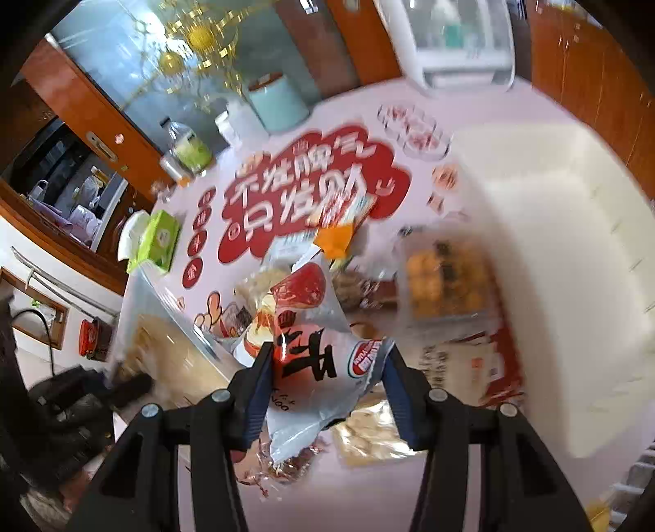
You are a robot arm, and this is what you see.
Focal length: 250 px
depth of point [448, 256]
Approx. 19.9 centimeters

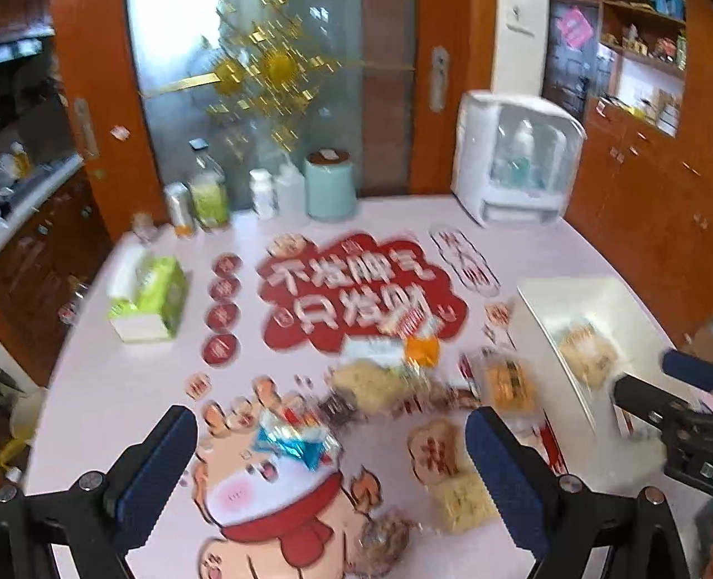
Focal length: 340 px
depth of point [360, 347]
Approx. 44.6 centimeters

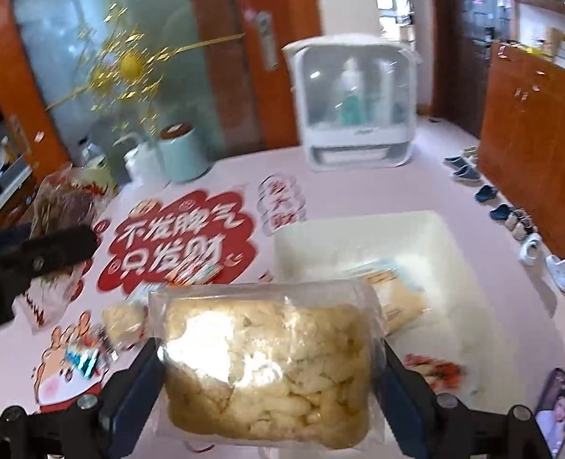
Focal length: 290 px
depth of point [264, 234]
Approx. 52.3 centimeters

